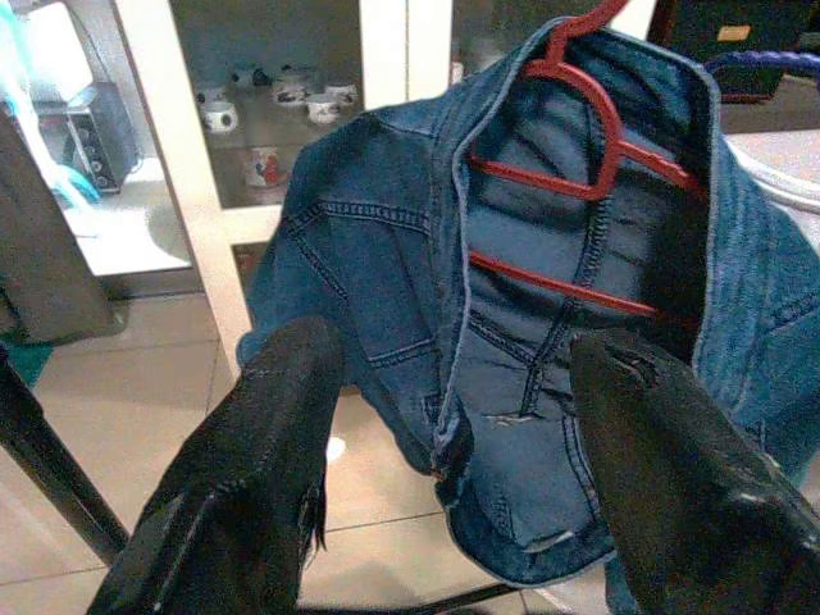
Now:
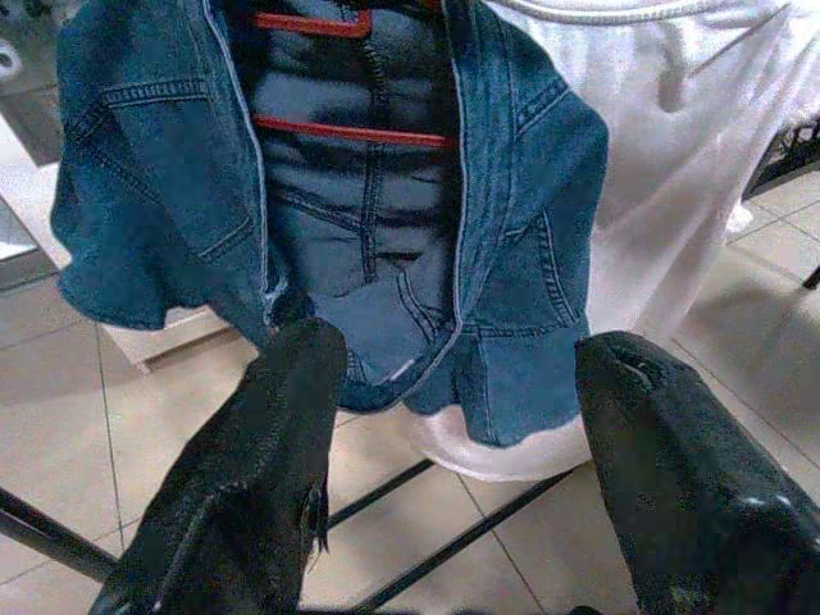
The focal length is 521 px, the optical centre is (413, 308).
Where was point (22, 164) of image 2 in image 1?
[209, 204]
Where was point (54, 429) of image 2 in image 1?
[149, 437]
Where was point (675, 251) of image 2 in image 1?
out of view
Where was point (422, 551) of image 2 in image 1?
out of view
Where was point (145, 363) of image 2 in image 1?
hidden
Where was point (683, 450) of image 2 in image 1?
on the gripper
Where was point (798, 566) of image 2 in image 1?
on the gripper
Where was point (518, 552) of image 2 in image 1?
out of view
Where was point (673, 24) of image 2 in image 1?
out of view
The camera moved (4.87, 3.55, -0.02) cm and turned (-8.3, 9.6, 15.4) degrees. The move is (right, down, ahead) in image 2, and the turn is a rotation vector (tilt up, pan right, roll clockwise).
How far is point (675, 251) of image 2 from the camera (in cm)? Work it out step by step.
Match in image 1: out of view, so can't triangulate
Estimated depth ~ 40.9 cm
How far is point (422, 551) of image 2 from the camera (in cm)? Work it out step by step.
Match in image 1: out of view, so can't triangulate
Estimated depth ~ 76.8 cm
